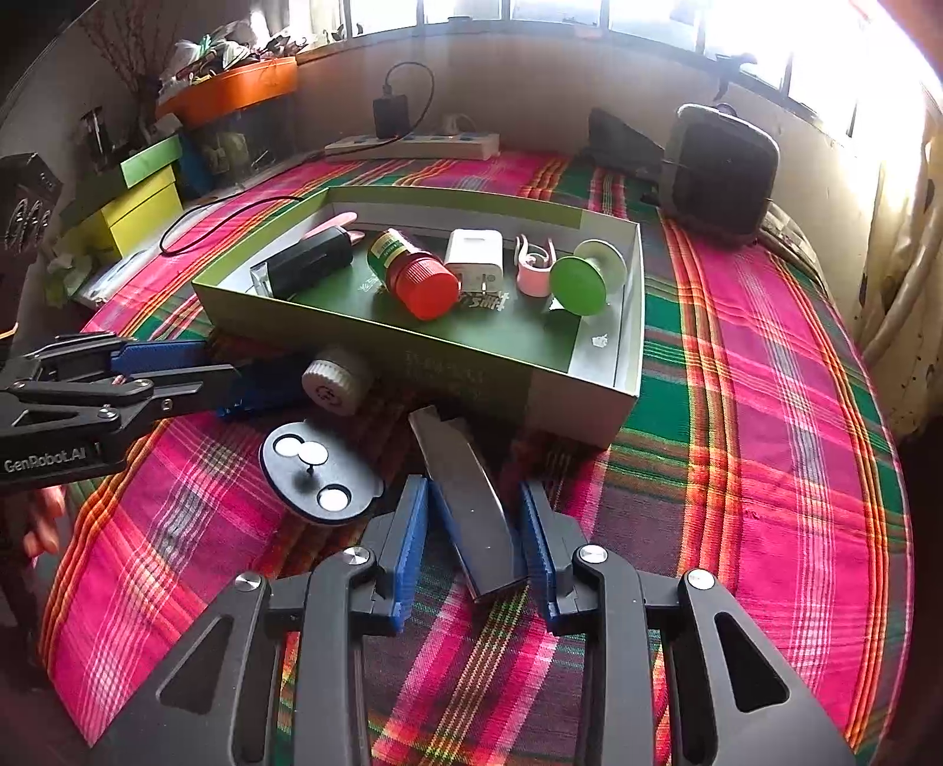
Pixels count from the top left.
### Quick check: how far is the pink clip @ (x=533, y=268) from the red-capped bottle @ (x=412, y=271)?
6.5 centimetres

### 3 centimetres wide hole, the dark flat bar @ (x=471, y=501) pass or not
yes

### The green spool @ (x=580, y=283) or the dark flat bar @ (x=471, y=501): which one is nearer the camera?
the dark flat bar

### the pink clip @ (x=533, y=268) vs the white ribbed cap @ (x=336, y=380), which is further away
the pink clip

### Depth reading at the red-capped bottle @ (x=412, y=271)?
16.6 centimetres

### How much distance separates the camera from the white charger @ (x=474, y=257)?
18.7 centimetres

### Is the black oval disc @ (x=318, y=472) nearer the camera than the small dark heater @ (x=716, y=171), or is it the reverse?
the black oval disc

